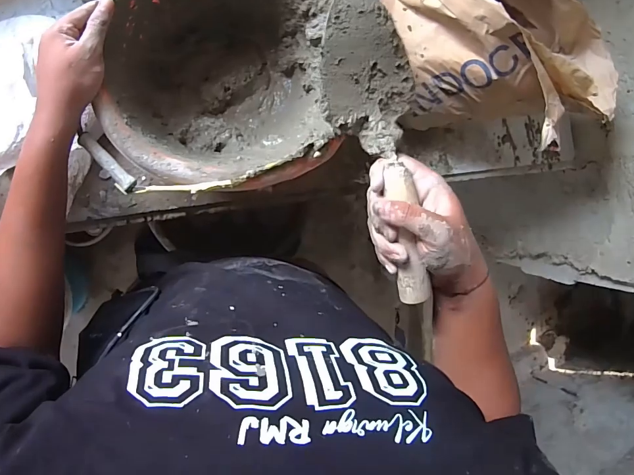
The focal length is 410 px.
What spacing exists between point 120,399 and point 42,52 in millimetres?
309

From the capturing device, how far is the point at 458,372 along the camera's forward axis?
0.364 meters

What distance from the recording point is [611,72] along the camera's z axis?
44.6 cm

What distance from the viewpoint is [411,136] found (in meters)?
0.607

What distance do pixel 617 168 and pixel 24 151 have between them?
2.953 ft

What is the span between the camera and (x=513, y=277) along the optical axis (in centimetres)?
174.0

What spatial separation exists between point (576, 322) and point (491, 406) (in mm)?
1937

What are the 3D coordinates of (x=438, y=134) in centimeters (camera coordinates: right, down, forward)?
(19.8, -16.3, 62.0)

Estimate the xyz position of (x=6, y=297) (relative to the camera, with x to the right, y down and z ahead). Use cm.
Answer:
(-27.0, 6.0, 27.7)

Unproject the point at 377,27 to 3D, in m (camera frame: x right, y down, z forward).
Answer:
(0.054, -0.176, 0.307)

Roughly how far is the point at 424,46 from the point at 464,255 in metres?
0.281

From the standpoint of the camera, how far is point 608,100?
45.1 centimetres

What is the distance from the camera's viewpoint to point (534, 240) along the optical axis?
2.942ft

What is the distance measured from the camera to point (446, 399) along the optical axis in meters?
0.261

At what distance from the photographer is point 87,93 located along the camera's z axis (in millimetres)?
308

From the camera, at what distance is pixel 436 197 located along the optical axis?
329mm

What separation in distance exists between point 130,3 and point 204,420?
1.302 ft

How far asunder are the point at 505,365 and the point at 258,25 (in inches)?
20.85
